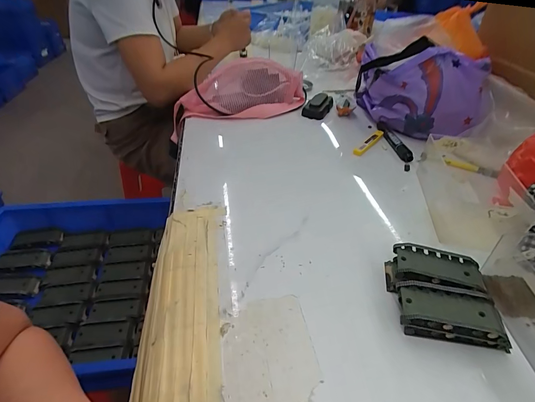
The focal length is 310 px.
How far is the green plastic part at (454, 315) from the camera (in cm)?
30.3
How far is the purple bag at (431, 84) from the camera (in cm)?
60.1
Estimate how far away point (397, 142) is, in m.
0.588
